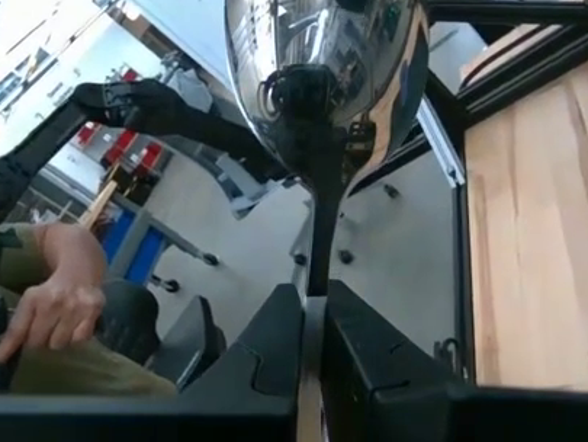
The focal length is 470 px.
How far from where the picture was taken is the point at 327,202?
9.5cm

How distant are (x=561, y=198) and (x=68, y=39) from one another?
5.339 metres

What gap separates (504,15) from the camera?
700 mm

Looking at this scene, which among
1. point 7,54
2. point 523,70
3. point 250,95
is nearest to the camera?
point 250,95

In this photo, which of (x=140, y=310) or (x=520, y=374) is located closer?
(x=520, y=374)

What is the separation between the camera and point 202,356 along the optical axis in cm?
150.8

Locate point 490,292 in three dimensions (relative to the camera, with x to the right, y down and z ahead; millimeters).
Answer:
(218, 81, 546)

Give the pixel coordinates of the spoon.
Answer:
(321, 47)

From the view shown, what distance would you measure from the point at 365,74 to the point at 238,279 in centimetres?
339.7

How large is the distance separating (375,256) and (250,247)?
50.63 inches

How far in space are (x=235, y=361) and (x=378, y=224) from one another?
9.109ft

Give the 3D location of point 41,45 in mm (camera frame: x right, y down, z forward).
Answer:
(-2610, -1809, 4633)

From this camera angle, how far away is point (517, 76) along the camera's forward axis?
744 mm

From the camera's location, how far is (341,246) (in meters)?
2.966

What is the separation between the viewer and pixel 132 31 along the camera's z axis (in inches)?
195.91

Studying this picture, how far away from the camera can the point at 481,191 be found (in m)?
0.663

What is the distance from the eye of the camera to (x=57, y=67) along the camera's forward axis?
4.754 meters

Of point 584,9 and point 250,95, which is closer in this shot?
point 250,95
